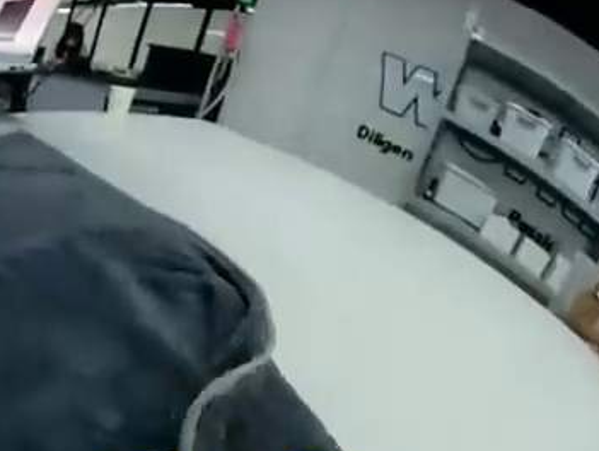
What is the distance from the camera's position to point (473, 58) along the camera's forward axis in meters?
2.17

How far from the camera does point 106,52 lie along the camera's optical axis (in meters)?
4.28

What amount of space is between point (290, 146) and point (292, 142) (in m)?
0.03

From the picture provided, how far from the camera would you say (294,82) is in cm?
285.1

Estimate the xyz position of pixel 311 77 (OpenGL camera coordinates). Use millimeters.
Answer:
(145, 1218, -2811)

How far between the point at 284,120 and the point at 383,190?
974 millimetres

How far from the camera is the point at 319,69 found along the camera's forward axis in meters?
2.78

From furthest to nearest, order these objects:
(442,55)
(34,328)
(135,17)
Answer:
(135,17), (442,55), (34,328)

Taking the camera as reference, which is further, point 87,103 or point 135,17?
point 135,17

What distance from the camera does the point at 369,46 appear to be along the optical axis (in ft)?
8.61

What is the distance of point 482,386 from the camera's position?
327mm

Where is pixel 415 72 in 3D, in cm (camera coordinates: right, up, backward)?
(93.8, 120.4, -254.5)

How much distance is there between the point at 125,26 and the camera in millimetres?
4104

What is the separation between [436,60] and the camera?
8.071 ft

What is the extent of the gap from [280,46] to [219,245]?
2888 millimetres

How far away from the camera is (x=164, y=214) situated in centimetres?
38.3

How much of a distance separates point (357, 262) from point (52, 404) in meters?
0.41

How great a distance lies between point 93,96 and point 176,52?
170.0 centimetres

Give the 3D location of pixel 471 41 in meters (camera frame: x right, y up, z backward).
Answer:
(1.115, 1.174, -1.862)

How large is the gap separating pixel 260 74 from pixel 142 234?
290.8 cm

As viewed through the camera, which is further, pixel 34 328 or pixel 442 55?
pixel 442 55

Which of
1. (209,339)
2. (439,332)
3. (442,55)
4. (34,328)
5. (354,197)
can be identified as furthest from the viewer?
(442,55)

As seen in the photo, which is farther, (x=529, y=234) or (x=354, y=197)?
(x=529, y=234)
